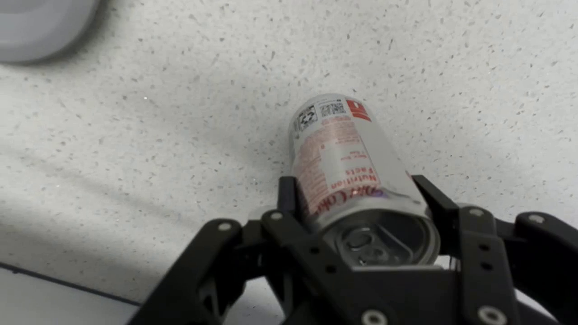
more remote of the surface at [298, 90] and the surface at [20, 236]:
The surface at [20, 236].
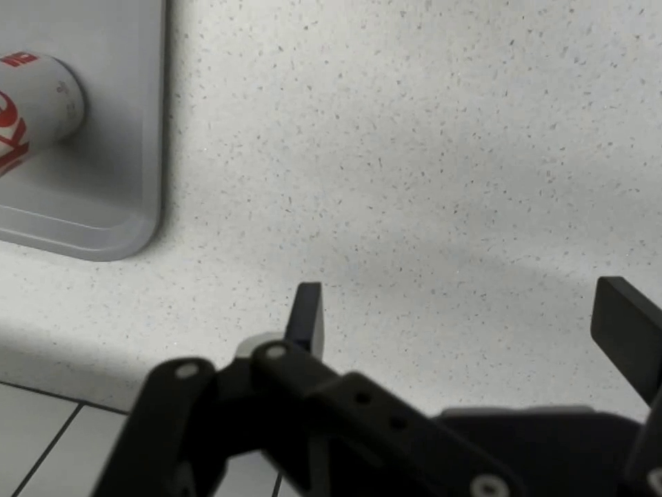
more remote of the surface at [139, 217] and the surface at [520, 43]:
The surface at [139, 217].
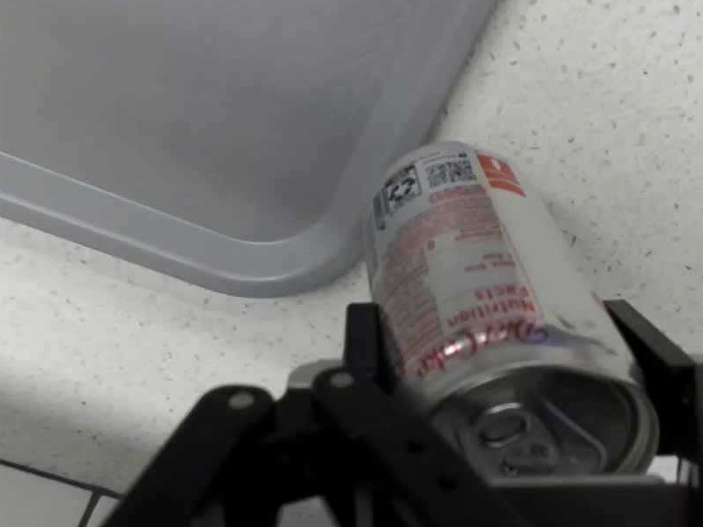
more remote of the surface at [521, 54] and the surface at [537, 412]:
The surface at [521, 54].
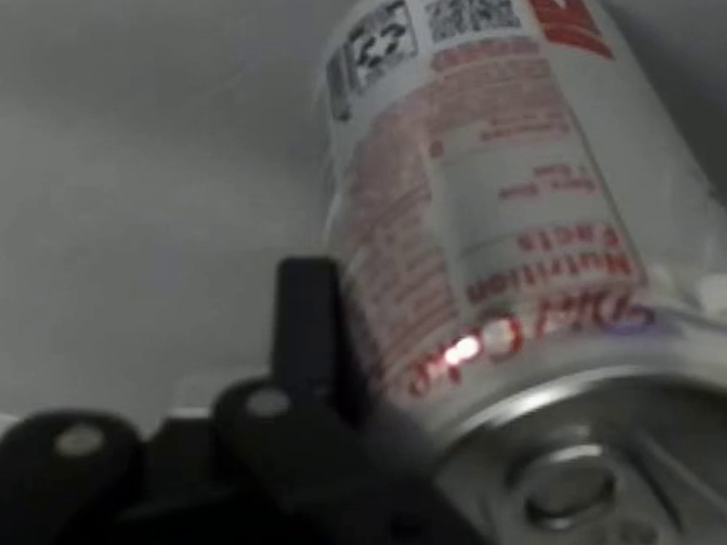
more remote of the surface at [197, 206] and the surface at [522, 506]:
The surface at [197, 206].
